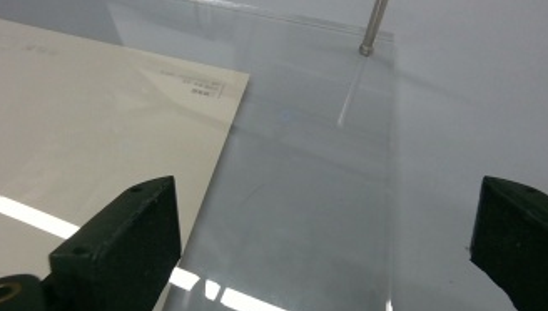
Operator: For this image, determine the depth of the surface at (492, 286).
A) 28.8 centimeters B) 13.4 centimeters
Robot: B
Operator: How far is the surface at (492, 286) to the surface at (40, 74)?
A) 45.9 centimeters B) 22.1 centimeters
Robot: B
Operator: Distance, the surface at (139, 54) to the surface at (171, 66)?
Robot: 1.8 centimeters
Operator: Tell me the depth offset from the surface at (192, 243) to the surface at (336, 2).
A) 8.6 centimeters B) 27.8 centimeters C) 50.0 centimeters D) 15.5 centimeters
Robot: A
